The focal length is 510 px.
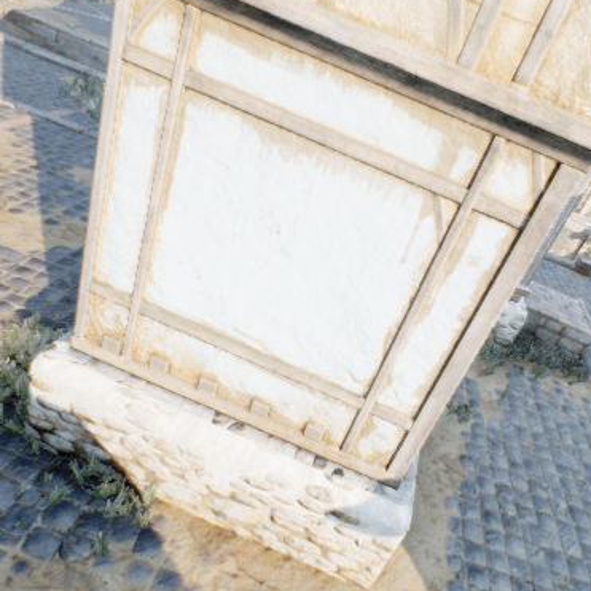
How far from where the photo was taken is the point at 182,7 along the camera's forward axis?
313 centimetres

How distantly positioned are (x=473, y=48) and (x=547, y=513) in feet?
18.1

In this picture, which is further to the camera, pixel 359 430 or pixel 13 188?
pixel 13 188

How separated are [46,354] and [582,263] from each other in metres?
14.1

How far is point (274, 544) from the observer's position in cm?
457

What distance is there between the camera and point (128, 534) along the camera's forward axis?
4.41 metres

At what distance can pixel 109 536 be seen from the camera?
4.37 meters

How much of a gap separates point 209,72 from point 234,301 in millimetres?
1599

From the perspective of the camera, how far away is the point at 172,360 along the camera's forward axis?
437 centimetres

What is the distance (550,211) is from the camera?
115 inches

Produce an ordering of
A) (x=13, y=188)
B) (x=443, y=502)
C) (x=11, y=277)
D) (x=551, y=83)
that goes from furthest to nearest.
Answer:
1. (x=13, y=188)
2. (x=11, y=277)
3. (x=443, y=502)
4. (x=551, y=83)

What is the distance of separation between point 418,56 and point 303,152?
3.13 ft

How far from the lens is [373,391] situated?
3869mm

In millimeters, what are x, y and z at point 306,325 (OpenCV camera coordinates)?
(107, 225, 3842)

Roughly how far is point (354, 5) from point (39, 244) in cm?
618

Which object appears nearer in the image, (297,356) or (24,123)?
(297,356)

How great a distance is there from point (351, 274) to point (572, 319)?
292 inches

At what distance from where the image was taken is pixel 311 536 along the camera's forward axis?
440 cm

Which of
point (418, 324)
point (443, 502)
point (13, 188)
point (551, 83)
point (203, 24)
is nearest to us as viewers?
point (551, 83)

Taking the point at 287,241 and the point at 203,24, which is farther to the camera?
the point at 287,241

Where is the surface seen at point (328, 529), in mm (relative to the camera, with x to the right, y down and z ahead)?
(308, 1963, 4308)

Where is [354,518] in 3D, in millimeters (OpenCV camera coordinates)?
(506, 1820, 4166)

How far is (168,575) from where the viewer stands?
4214 millimetres
